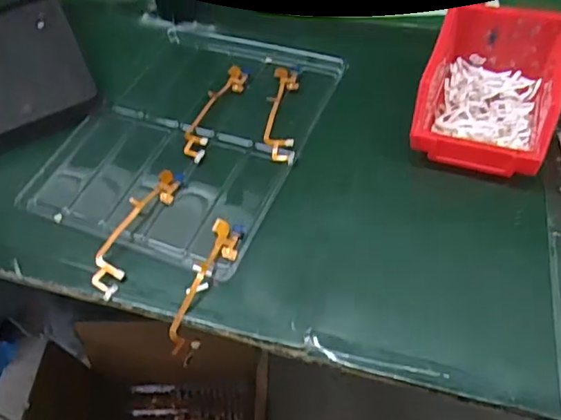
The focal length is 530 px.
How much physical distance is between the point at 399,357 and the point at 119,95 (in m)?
0.394

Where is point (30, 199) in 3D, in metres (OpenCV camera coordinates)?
(-0.232, -0.009, 0.490)

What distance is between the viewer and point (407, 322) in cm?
38.3

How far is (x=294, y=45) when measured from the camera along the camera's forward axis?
1.995ft

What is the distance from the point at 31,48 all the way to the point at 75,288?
35.3cm

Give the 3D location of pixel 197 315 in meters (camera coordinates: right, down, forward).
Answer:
(-0.063, 0.080, 0.402)

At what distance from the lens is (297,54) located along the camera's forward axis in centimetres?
59.1

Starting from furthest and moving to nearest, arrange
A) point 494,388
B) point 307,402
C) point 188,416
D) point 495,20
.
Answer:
point 307,402 → point 188,416 → point 495,20 → point 494,388

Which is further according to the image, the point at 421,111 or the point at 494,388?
the point at 421,111

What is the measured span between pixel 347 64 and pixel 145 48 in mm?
242

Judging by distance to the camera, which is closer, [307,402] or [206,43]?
[206,43]

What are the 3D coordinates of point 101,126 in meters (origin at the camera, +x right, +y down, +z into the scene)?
(-0.183, -0.085, 0.538)

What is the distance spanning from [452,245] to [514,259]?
0.152 ft

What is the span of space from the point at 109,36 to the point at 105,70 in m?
0.074

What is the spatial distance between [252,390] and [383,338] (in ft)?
2.033

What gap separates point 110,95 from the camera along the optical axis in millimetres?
564

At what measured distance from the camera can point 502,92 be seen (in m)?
0.514

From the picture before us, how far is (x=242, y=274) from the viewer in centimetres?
42.1

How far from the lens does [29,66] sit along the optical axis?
0.605 metres

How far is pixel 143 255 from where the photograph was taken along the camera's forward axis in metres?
0.444

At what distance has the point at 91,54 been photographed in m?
0.607

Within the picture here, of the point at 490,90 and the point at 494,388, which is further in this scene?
the point at 490,90

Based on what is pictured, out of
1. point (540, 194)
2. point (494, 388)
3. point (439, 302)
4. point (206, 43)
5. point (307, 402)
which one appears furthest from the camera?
point (307, 402)
